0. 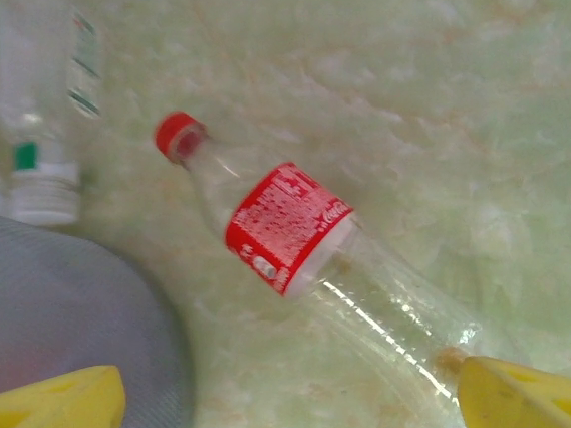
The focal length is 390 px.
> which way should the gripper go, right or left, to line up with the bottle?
left
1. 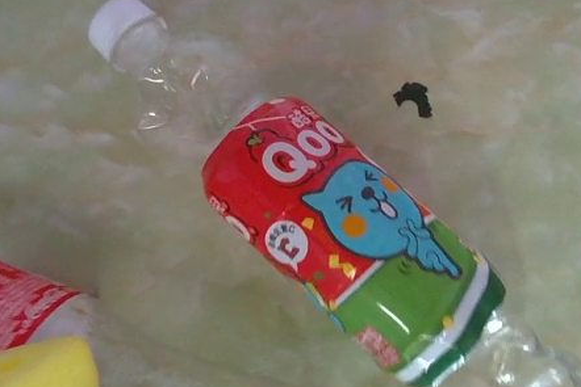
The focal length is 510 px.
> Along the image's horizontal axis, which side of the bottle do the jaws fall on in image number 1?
left
